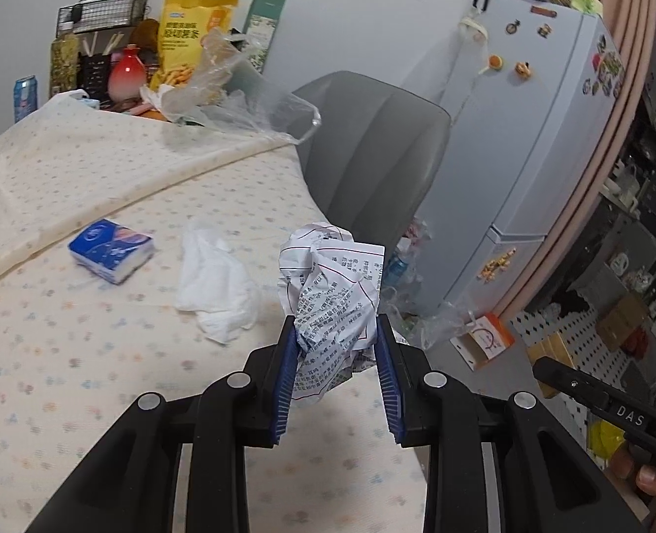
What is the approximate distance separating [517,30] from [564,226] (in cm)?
81.1

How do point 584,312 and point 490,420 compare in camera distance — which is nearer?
point 490,420

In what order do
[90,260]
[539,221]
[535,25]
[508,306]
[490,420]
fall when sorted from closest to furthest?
[490,420] → [90,260] → [535,25] → [539,221] → [508,306]

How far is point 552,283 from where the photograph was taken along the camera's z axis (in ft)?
4.731

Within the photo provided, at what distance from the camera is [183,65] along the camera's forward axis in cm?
54.7

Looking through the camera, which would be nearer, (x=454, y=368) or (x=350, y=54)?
(x=350, y=54)

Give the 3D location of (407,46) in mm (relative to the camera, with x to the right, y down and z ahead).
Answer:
(288, -799, 863)

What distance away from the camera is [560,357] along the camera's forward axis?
17.3 centimetres

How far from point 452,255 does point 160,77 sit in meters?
1.122

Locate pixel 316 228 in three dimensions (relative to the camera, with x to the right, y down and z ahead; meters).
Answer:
(-0.005, -0.018, 0.144)

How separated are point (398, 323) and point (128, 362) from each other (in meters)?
0.942

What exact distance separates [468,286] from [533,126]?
612 mm

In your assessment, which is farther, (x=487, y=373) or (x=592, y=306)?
(x=592, y=306)

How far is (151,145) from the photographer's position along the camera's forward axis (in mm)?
392

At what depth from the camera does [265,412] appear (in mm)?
73

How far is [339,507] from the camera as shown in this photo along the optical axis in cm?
13.8

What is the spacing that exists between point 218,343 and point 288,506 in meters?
0.122

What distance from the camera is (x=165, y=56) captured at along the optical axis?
52.0cm

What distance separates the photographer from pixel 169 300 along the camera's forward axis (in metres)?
0.216

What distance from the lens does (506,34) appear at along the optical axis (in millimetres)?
675

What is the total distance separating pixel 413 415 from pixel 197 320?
7.30 inches

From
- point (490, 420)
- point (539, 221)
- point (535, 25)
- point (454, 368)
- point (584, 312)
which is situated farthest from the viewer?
point (584, 312)

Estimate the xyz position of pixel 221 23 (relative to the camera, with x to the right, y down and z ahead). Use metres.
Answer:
(-0.258, -0.565, 0.509)
